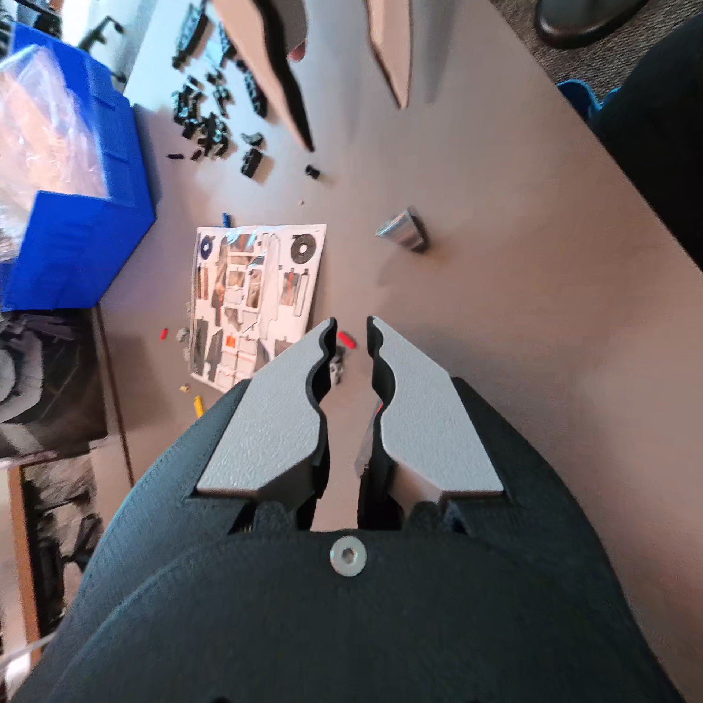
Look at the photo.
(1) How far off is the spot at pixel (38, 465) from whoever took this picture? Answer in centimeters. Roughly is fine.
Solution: Somewhere near 383 cm.
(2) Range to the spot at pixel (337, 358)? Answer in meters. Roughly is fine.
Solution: It's about 0.20 m away.
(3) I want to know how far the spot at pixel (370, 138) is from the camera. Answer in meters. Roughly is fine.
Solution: The depth is 0.19 m.
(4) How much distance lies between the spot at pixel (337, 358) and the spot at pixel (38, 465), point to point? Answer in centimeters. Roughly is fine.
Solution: Straight line: 564 cm.
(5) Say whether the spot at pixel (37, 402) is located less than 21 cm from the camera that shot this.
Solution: No
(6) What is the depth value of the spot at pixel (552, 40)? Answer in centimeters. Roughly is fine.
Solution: I'd say 73 cm.
